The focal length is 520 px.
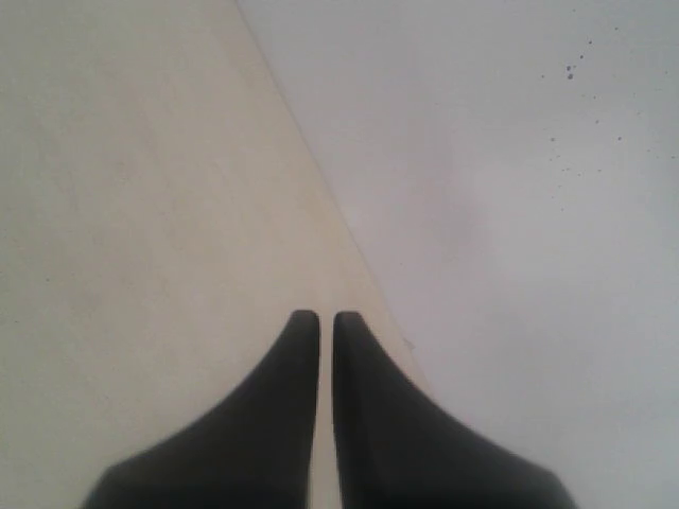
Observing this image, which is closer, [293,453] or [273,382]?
[293,453]

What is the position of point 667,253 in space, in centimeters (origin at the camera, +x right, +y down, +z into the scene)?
(33.6, 2.3, 53.7)

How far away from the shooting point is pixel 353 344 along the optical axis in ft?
0.33

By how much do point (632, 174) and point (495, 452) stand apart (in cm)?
52.8

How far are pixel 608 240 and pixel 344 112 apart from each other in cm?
30.4

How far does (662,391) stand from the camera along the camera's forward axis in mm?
613

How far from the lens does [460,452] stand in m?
0.06

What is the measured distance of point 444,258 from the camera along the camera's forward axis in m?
0.59

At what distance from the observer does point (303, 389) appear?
0.08 meters

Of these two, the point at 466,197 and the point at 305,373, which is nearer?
the point at 305,373

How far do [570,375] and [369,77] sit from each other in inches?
16.58

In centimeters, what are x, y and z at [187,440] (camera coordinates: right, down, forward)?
(-1.9, 2.6, 6.5)

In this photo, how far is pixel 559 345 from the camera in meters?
0.61

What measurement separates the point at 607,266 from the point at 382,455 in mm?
570

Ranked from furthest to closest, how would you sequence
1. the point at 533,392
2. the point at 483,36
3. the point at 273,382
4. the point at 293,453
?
the point at 533,392, the point at 483,36, the point at 273,382, the point at 293,453

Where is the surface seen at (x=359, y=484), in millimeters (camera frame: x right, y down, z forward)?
(3, 34, 70)

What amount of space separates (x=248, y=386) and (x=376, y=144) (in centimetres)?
49.1

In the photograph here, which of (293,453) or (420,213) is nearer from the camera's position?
(293,453)

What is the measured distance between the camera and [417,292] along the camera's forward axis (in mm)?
621

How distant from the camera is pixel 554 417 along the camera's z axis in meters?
0.66

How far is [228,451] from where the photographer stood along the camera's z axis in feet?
0.20

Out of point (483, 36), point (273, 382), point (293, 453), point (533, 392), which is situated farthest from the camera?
point (533, 392)

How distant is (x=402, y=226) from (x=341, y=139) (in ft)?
0.39
